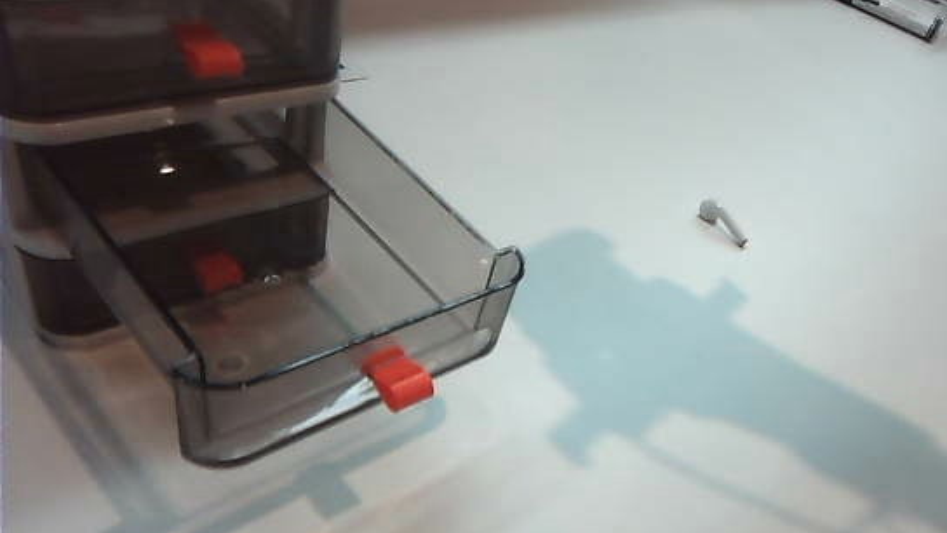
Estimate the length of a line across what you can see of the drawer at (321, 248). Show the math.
Actual size ≈ 12.2 cm
Opposite edges: (116, 316), (447, 207)
Size in the image = √((447 - 116)² + (316 - 207)²) = 348 px
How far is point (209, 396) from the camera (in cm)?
22.3
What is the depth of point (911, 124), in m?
0.799
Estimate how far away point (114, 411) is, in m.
0.315
